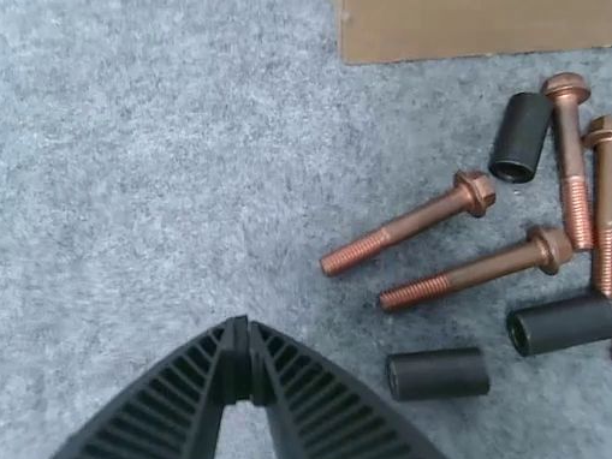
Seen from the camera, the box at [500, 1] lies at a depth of 21.2 cm.
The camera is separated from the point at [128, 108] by 25.6 cm.
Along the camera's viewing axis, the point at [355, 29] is 22.6 cm out.
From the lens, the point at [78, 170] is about 24.5 cm away.
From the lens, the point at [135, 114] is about 25.5 cm away.
